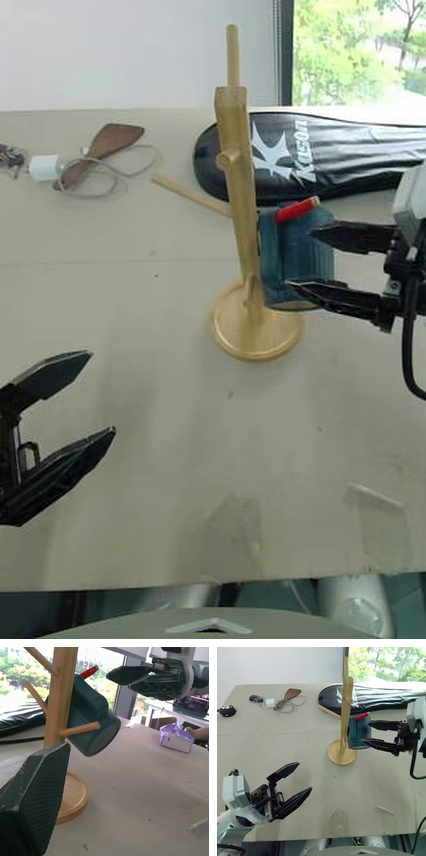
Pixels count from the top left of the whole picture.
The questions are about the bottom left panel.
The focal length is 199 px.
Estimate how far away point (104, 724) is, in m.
0.237
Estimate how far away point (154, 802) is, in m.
0.344
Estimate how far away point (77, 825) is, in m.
0.257
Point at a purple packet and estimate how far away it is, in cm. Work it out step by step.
Location: (177, 737)
Edge pixels: (159, 731), (193, 740)
Apparent size = √((193 - 159)² + (740 - 731)²) = 35 px
Actual size ≈ 11.0 cm
Depth = focal length · actual size / apparent size = 199 · 11.0 / 35 = 62.5 cm
